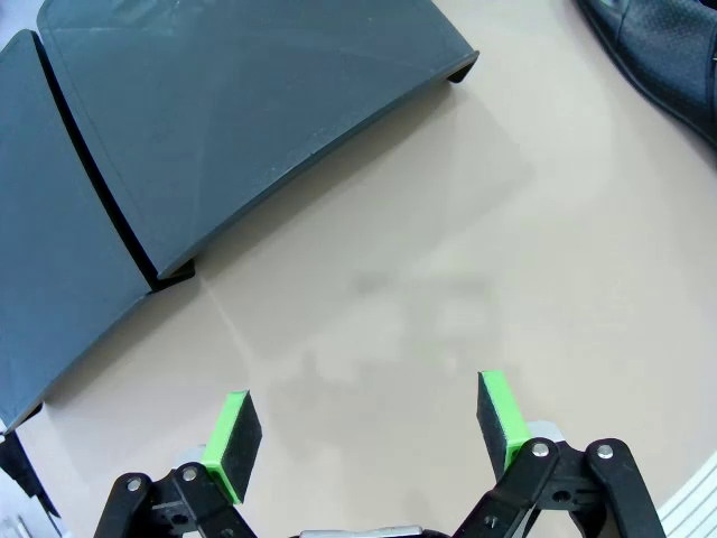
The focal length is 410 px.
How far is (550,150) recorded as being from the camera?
0.240 metres

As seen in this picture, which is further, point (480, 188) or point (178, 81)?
point (480, 188)

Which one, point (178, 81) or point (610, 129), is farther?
point (610, 129)

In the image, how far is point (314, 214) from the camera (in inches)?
10.21

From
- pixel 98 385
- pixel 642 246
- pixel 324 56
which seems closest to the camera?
pixel 324 56

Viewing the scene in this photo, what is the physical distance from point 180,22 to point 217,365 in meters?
0.221

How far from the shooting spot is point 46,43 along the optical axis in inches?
7.40

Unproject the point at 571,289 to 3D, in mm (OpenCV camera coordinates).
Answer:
(131, 9, 230)

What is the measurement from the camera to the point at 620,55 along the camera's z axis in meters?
0.227

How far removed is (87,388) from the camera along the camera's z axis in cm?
27.7

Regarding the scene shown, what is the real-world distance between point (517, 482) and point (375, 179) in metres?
0.207

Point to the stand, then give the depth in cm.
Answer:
[248,112], 19.7 cm

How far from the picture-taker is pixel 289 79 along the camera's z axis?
0.639 feet

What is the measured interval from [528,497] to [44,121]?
311 millimetres

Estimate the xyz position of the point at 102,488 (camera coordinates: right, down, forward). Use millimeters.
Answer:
(-226, 185, 268)

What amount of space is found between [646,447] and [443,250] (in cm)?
19.9

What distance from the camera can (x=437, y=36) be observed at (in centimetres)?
19.1

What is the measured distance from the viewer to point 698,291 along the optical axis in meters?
0.214
